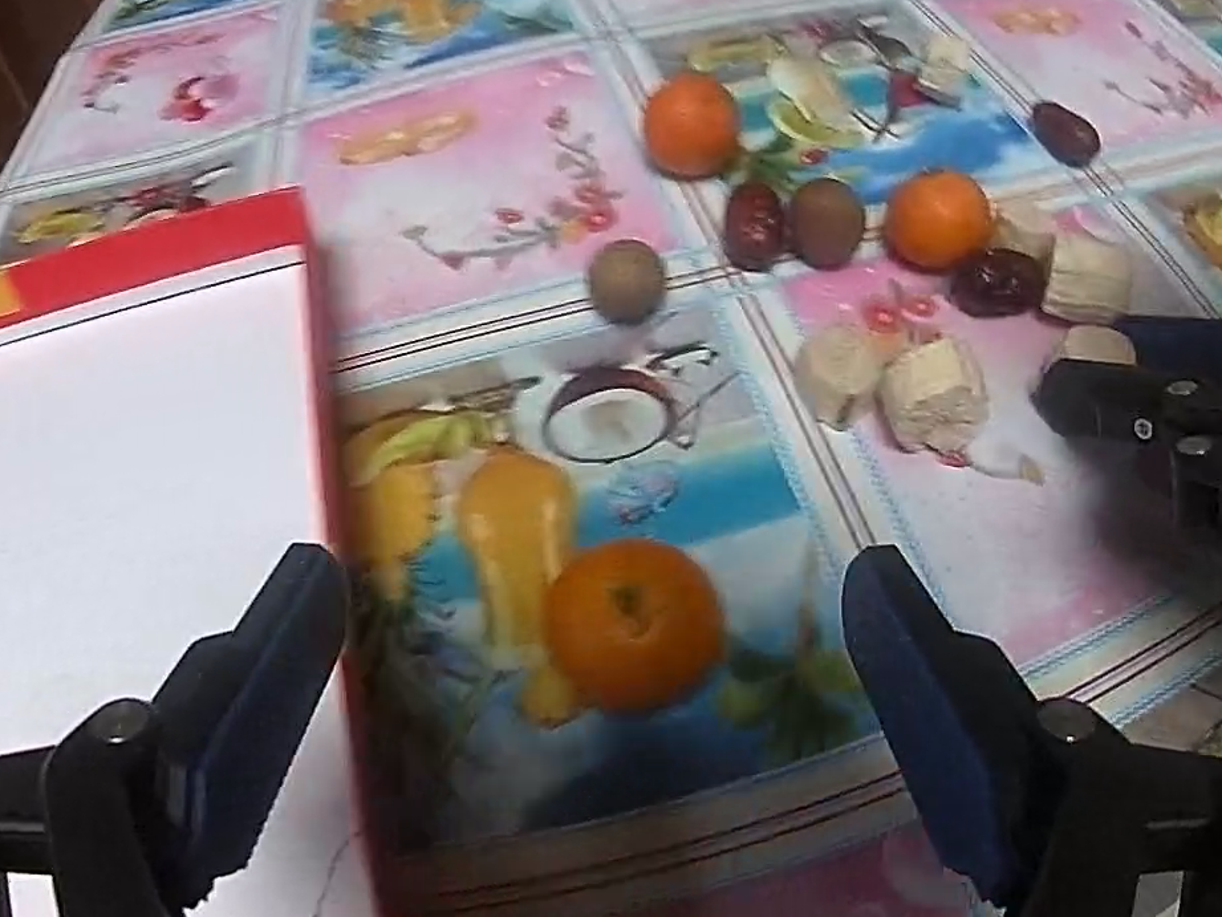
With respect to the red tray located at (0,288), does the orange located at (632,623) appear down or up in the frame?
down
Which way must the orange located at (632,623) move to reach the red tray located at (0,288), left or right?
left
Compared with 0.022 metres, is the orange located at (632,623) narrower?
Nope.
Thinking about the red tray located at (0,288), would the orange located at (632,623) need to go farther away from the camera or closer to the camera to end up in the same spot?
farther
